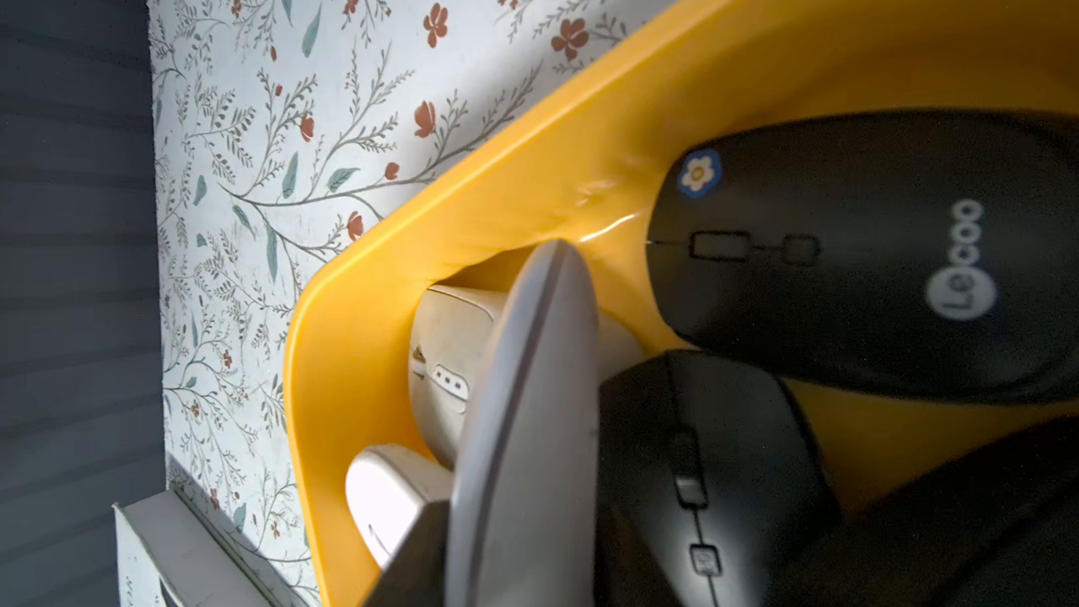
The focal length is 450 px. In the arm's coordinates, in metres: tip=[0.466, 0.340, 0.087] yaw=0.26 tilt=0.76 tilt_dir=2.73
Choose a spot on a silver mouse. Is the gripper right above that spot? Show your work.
Silver mouse: at (522, 466)
Going straight down, the gripper lands at: (599, 470)
Gap right in the picture ≈ 0.012 m, after correcting for the viewing angle (in raw pixels, the point is left of the landing spot)
Gap up in the picture ≈ 0.022 m
Picture right, in the arm's axes = (cos(yaw), sin(yaw)) = (cos(0.26), sin(0.26)) = (0.966, 0.257)
Picture up, in the arm's axes = (-sin(yaw), cos(yaw)) = (-0.257, 0.966)
Move = gap right × picture right + gap up × picture up = 0.012 × (0.966, 0.257) + 0.022 × (-0.257, 0.966) = (0.006, 0.024) m
Target = tip + move = (0.466, 0.340) + (0.006, 0.024) = (0.472, 0.364) m
Length of the move = √(0.006² + 0.024²) = 0.025 m
Lined up (within 0.02 m)? 0.025 ≥ 0.02, so no
